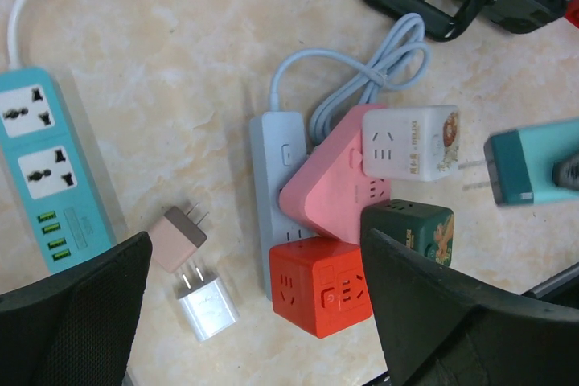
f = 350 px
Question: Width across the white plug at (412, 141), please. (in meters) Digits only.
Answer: 0.05

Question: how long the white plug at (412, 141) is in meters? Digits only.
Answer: 0.07

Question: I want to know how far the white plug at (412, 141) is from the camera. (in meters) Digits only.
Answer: 0.26

